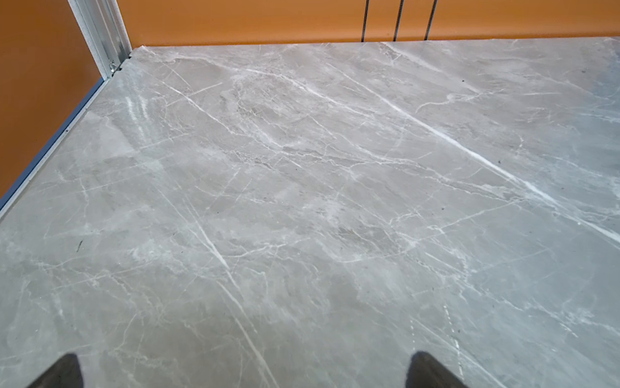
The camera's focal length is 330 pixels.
The z-distance from the camera to the spot at [608, 332] is 19.8 cm.
The depth at the spot at [615, 318] is 20.4 cm.
The distance from the camera to the spot at [592, 174] exceeds that to the spot at [241, 373] by 9.7 cm.
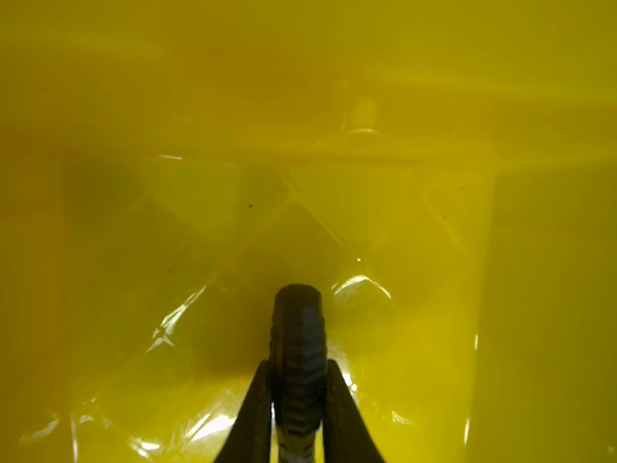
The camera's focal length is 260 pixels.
The z-distance from the camera to the spot at [344, 276] is 10.1 cm.
The depth at the spot at [207, 231] is 9.0 cm.
